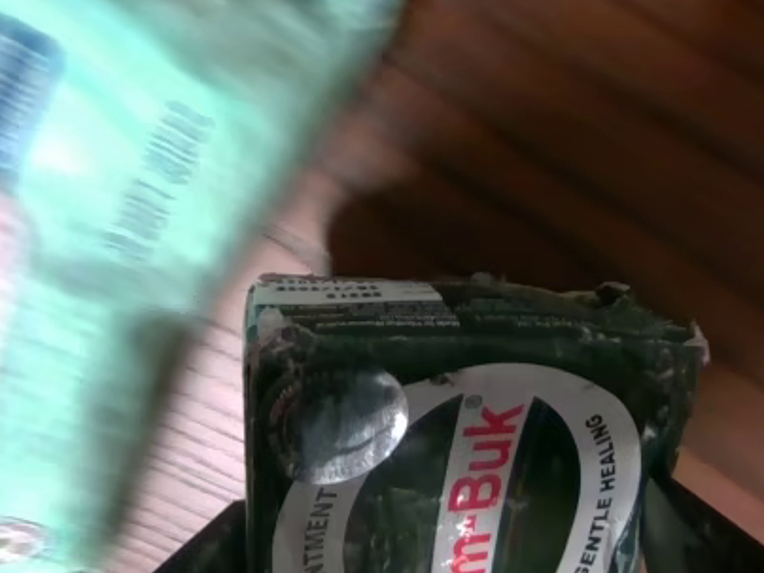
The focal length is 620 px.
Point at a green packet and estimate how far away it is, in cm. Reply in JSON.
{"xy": [469, 411], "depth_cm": 7.6}
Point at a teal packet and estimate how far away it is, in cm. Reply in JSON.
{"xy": [84, 114], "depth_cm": 7.0}
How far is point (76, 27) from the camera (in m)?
0.07
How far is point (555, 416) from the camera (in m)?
0.08
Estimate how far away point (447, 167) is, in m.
0.10
